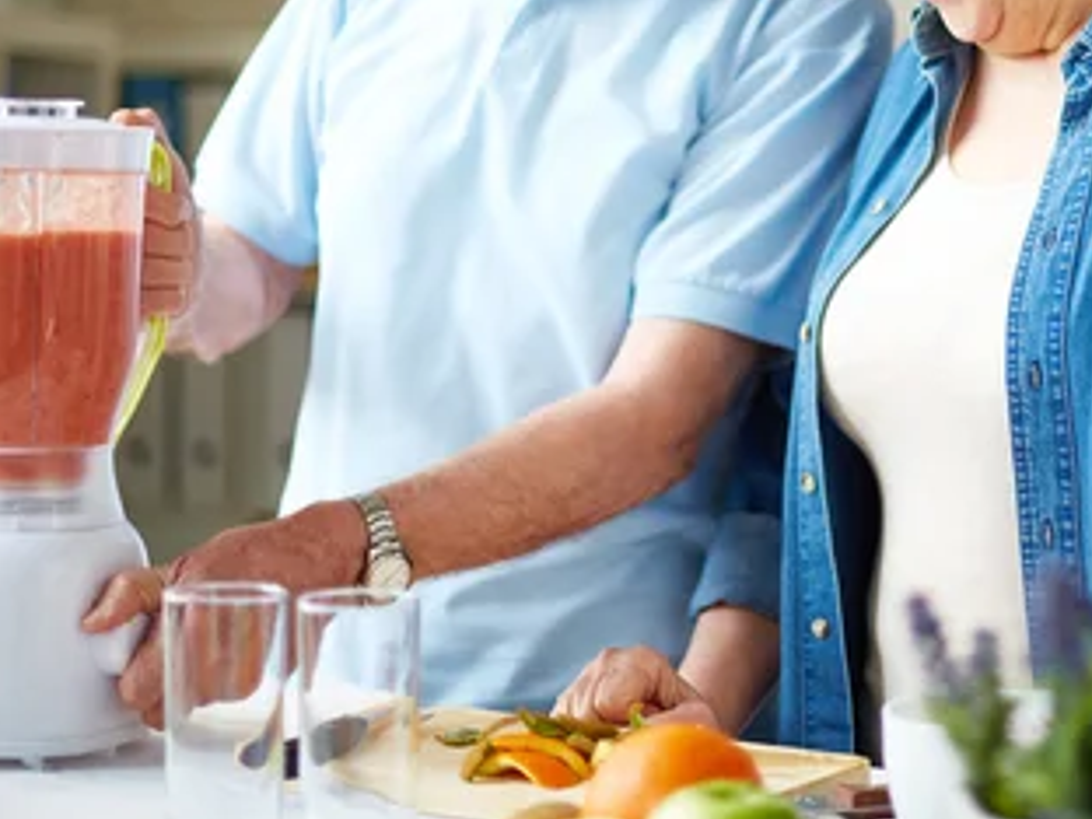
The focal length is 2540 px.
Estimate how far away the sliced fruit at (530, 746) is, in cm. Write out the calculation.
Edges: (488, 741), (588, 760)
Real span ≈ 6.0 cm
Span in pixels = √((588 − 488)² + (760 − 741)²) = 102 px
Depth = focal length × real span / span in pixels = 2540 × 6.0 / 102 = 149.4 cm
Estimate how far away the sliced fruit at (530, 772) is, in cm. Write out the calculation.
Edges: (481, 762), (586, 777)
Real span ≈ 6.2 cm
Span in pixels = √((586 − 481)² + (777 − 762)²) = 106 px
Depth = focal length × real span / span in pixels = 2540 × 6.2 / 106 = 148.6 cm
